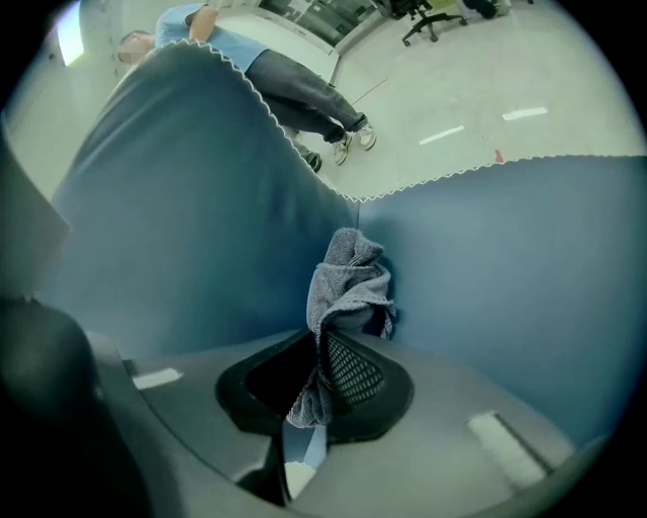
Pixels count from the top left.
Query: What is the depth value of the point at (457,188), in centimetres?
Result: Around 9.3 cm.
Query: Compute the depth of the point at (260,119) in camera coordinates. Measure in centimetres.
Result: Estimated at 9.1 cm.
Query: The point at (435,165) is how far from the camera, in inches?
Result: The depth is 18.6 in.
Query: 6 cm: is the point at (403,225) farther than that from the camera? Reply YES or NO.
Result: YES
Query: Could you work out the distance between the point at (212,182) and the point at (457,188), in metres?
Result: I get 0.182 m.
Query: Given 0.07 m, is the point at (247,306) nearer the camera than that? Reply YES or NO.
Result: NO
